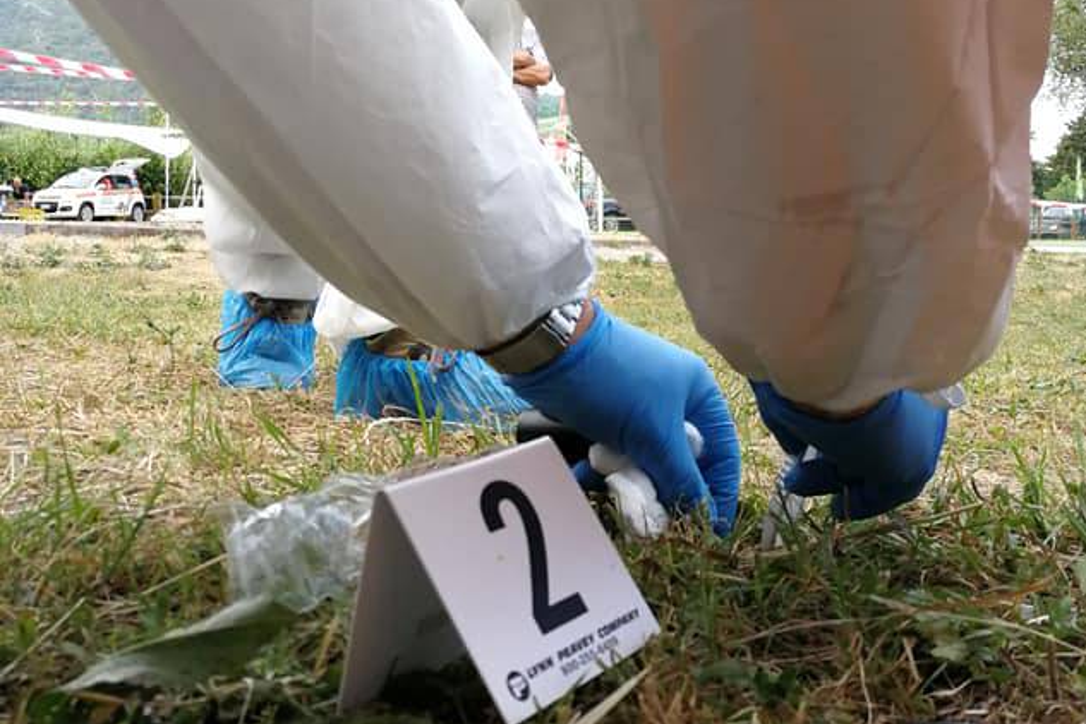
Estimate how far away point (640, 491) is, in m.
1.09
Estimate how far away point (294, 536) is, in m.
0.85
